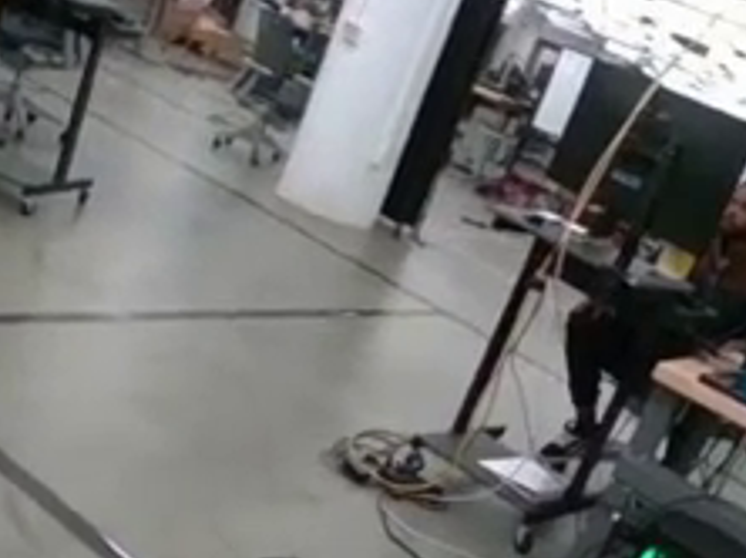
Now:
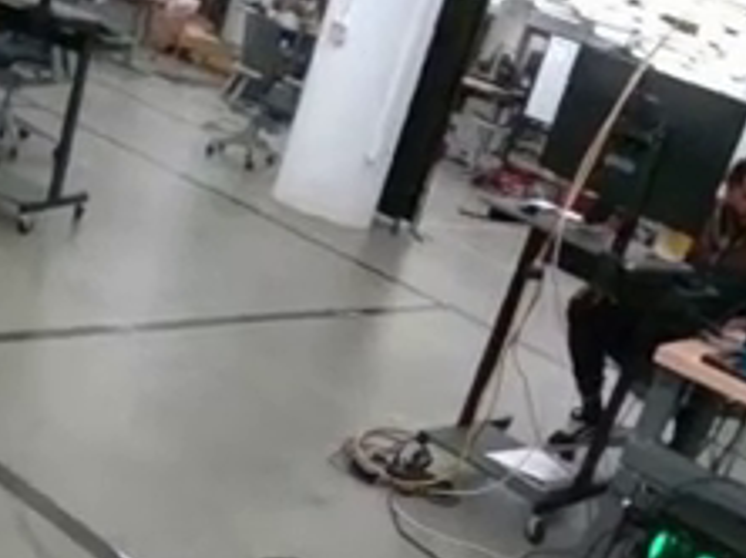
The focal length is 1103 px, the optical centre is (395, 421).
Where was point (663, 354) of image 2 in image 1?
[661, 371]
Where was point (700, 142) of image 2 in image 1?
[708, 163]
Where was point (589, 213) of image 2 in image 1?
[594, 227]
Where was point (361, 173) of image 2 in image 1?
[366, 175]
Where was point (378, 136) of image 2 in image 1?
[385, 139]
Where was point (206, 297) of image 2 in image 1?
[206, 290]
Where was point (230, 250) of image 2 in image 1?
[232, 244]
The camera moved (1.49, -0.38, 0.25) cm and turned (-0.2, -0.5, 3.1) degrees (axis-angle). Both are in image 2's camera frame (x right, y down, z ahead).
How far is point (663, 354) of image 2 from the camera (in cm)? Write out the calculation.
Match in image 1: (661, 371)
Lens distortion: small
With the camera's turn undone = (661, 371) rotated by (0.2, 0.5, -3.1) degrees = (668, 352)
Shift in x = 668 - 663 = 5 px, too small to triangulate
Depth ≈ 326.4 cm
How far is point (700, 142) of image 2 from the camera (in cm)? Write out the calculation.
Match in image 1: (708, 163)
Lens distortion: small
With the camera's turn undone = (708, 163) rotated by (0.2, 0.5, -3.1) degrees = (704, 141)
Shift in x = 704 - 700 = 4 px, too small to triangulate
Depth ≈ 341.8 cm
